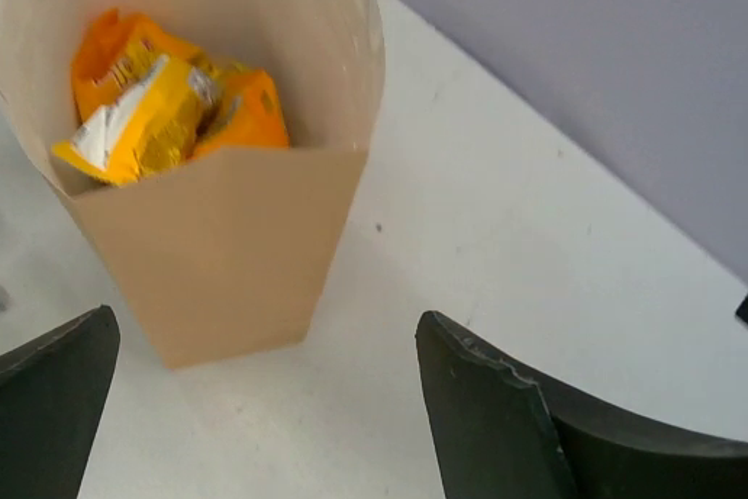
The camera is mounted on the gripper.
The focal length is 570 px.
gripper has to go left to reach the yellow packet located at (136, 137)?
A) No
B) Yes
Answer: B)
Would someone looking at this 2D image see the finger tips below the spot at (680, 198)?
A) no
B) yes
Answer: B)
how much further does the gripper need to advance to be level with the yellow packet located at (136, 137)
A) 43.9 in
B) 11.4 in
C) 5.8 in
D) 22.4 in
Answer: C)
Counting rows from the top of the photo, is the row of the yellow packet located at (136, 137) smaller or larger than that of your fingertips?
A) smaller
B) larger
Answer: A)
